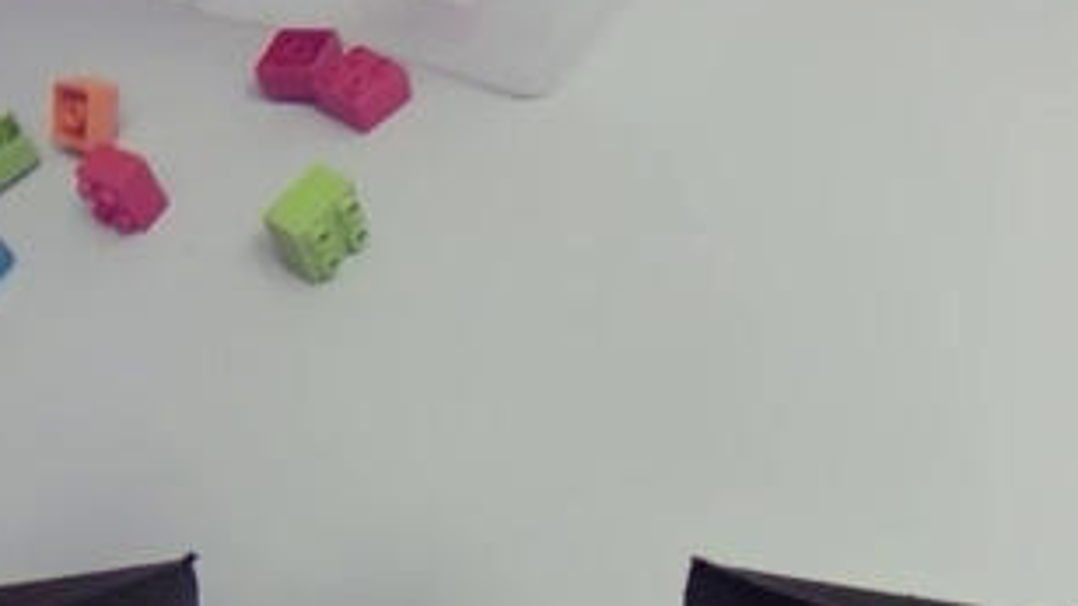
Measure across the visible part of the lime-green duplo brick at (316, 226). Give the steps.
True span ≈ 3.9 cm
Edges: (282, 261), (356, 187)
Span in pixels = √((356 − 282)² + (261 − 187)²) = 105 px
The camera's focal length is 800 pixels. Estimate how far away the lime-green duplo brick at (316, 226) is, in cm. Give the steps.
Depth = focal length × true span / span in pixels = 800 × 3.9 / 105 = 29.7 cm
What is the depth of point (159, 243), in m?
0.328
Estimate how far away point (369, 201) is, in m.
0.324
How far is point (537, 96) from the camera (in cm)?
34.5
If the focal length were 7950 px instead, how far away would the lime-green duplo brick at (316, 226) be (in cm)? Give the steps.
Depth = focal length × true span / span in pixels = 7950 × 3.9 / 105 = 295.3 cm
